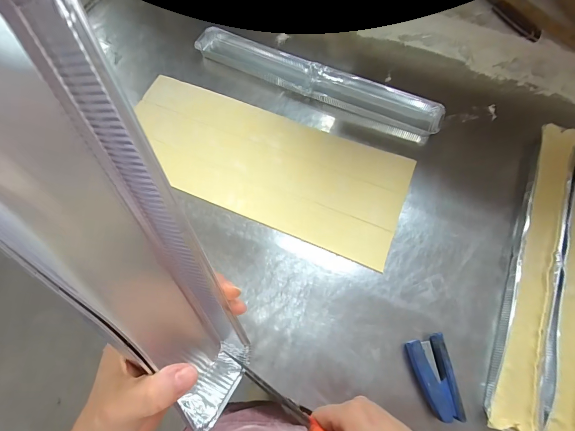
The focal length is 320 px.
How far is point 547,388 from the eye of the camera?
474mm

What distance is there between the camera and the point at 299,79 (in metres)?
0.724

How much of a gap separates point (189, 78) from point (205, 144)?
20.0 cm

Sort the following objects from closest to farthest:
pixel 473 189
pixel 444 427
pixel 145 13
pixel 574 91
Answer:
pixel 444 427 → pixel 473 189 → pixel 574 91 → pixel 145 13

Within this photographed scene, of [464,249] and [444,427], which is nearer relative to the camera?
[444,427]

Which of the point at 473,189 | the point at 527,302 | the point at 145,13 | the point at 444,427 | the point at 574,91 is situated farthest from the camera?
the point at 145,13

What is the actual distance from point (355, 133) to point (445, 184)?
0.210 m

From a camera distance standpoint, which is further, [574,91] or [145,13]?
[145,13]

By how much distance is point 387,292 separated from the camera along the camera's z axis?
551mm

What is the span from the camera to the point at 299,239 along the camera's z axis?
1.936ft

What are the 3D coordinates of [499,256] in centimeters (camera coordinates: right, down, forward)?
(38.4, 7.5, 58.3)

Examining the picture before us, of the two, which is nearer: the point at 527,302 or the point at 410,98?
the point at 527,302

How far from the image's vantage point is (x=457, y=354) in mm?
525

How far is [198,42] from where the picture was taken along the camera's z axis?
745 mm

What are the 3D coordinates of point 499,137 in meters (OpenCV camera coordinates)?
(0.441, -0.162, 0.669)

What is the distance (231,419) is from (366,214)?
41.8 centimetres

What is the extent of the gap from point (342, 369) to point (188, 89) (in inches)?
25.04

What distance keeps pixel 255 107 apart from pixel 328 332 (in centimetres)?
48.3

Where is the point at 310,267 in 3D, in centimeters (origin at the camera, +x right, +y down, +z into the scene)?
(4.0, 9.3, 56.8)

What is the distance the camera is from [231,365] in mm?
289

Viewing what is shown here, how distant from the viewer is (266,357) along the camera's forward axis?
0.514 metres

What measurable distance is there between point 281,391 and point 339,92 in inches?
23.45

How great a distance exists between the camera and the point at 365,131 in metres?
0.686
